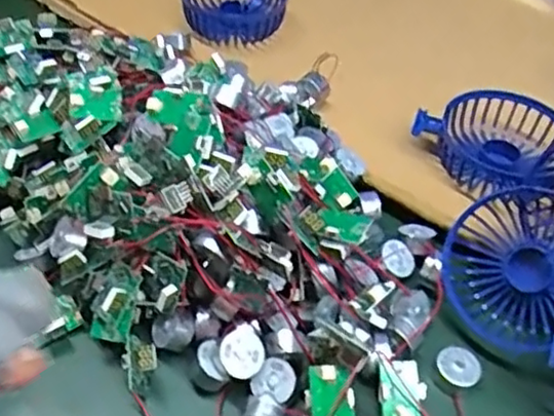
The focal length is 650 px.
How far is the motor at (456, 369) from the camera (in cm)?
35.8
